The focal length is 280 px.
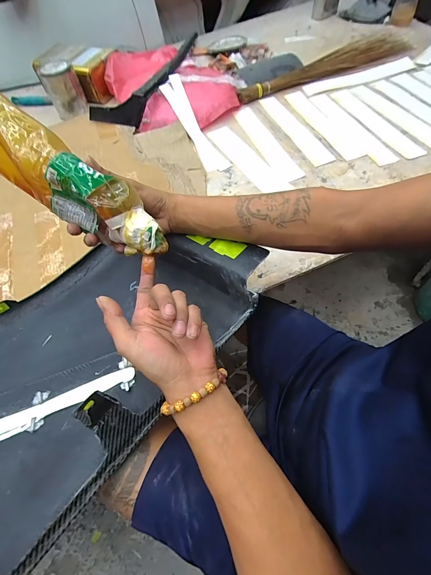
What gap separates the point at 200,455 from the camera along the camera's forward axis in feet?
0.859

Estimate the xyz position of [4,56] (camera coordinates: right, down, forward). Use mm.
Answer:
(-882, -966, 1177)

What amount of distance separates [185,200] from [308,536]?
15.64 inches

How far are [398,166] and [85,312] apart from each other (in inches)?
31.05

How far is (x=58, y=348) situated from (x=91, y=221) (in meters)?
0.228

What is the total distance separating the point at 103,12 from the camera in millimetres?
1096

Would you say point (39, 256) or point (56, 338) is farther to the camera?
point (39, 256)

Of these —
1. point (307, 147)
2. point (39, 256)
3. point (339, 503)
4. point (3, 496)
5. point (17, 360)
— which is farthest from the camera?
point (307, 147)

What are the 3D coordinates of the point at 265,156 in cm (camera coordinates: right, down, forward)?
(13.6, -35.3, 76.2)

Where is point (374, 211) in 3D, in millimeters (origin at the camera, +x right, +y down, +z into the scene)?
(167, -80, 297)

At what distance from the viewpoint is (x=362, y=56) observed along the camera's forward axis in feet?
2.978

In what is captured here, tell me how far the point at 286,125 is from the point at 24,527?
999 mm

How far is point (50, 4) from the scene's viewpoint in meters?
1.072

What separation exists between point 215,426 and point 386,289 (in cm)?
112.8

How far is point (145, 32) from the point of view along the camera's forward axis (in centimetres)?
115.4

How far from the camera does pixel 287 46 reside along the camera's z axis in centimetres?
110.1

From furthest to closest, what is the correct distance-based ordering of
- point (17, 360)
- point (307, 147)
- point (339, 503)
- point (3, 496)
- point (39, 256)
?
point (307, 147), point (39, 256), point (17, 360), point (3, 496), point (339, 503)

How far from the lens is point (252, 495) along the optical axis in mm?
244

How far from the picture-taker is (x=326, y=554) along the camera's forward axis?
0.238 metres

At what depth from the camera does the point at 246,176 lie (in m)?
0.726

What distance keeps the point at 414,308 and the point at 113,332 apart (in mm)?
1222

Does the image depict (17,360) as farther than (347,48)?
No

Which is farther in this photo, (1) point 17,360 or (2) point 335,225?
(1) point 17,360
